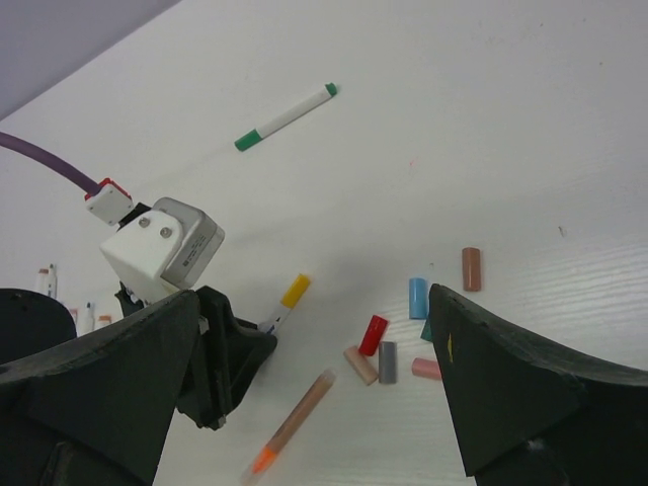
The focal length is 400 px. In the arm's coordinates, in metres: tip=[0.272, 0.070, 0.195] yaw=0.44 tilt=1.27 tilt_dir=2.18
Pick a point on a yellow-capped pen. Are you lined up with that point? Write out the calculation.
Yellow-capped pen: at (294, 294)
Where the gripper would land, going straight down: (432, 342)
Error right in the picture ≈ -0.115 m
Error up in the picture ≈ 0.047 m
Picture right, in the arm's axes = (cos(yaw), sin(yaw)) = (cos(0.44), sin(0.44)) = (0.905, 0.426)
Picture up, in the arm's axes = (-sin(yaw), cos(yaw)) = (-0.426, 0.905)
Move = error right × picture right + error up × picture up = -0.115 × (0.905, 0.426) + 0.047 × (-0.426, 0.905) = (-0.124, -0.006) m
Target = tip + move = (0.272, 0.070) + (-0.124, -0.006) = (0.148, 0.064) m
Distance to move = √((-0.124)² + (-0.006)²) = 0.124 m
Lined up (within 0.02 m)? 0.124 ≥ 0.02, so no
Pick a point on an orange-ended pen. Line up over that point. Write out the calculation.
Orange-ended pen: at (325, 380)
Where the gripper would land, going straight down: (432, 342)
Error right in the picture ≈ -0.087 m
Error up in the picture ≈ -0.024 m
Picture right, in the arm's axes = (cos(yaw), sin(yaw)) = (cos(0.44), sin(0.44)) = (0.905, 0.426)
Picture up, in the arm's axes = (-sin(yaw), cos(yaw)) = (-0.426, 0.905)
Move = error right × picture right + error up × picture up = -0.087 × (0.905, 0.426) + (-0.024) × (-0.426, 0.905) = (-0.069, -0.059) m
Target = tip + move = (0.272, 0.070) + (-0.069, -0.059) = (0.203, 0.011) m
Distance to move = √((-0.069)² + (-0.059)²) = 0.091 m
Lined up before moving (within 0.02 m)? 0.091 ≥ 0.02, so no
